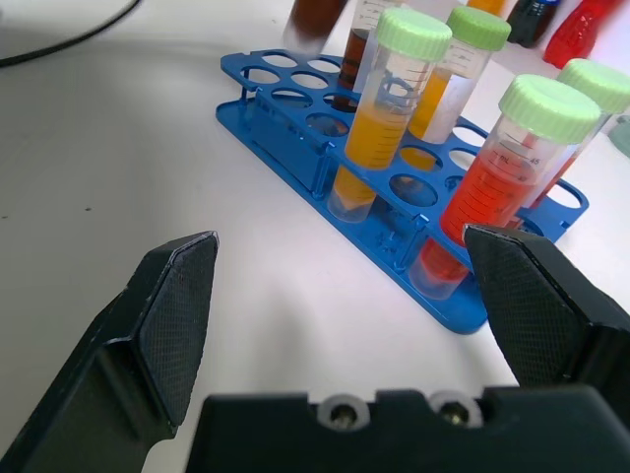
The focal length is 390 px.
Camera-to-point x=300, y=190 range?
0.253 m
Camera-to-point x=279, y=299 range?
0.191 m
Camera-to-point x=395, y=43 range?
0.171 m
